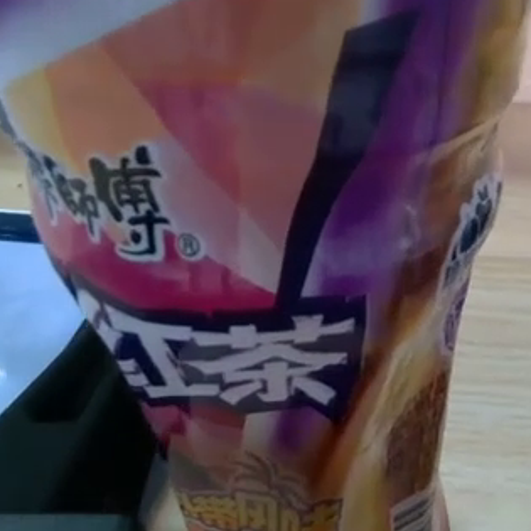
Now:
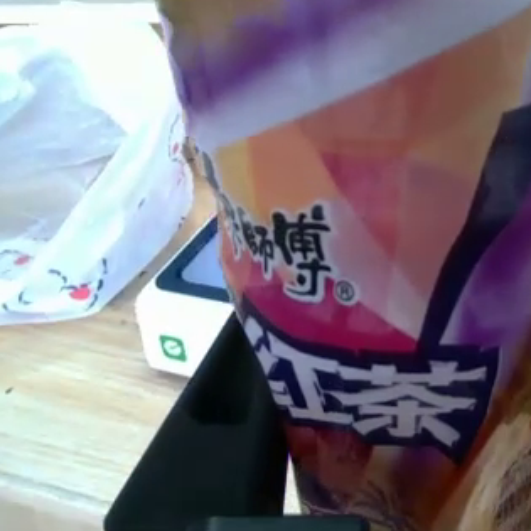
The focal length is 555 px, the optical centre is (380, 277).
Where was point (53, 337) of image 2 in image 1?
out of view
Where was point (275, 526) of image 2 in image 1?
on the gripper
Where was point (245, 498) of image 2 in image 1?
on the gripper
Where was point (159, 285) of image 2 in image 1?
out of view
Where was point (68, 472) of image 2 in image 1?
out of view
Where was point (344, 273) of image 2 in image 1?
moved
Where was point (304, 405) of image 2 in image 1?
on the gripper
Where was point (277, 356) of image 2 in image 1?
on the gripper
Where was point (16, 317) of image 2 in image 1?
out of view
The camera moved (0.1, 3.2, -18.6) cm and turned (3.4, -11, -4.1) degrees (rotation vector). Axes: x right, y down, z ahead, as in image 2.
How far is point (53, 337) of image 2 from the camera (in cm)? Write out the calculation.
In image 1: out of view, so can't triangulate
Estimated depth ≈ 40.1 cm
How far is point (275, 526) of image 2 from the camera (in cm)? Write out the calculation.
In image 1: it moves with the camera, so can't triangulate
Estimated depth ≈ 6.2 cm
